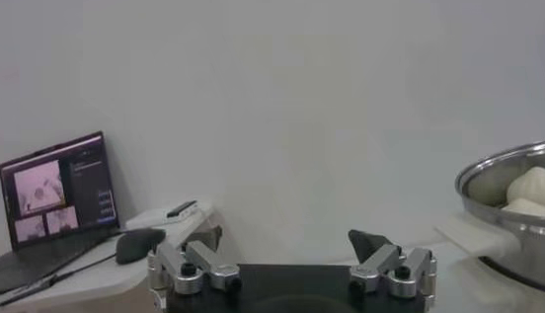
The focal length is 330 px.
Q: the depth at the point at (377,125) (cm)? Number only.
A: 69.2
Q: What's the depth to the point at (134,42) (cm)? Number only.
A: 78.8
Q: Please tell me the depth of the point at (177,186) as seen from the camera. (in cm) Number only.
A: 81.5
Q: How far away does the point at (325,101) sit from the point where this was shot (cm)? Number only.
A: 70.8
Q: Depth to the point at (509,54), please. (in cm) Number only.
A: 61.2
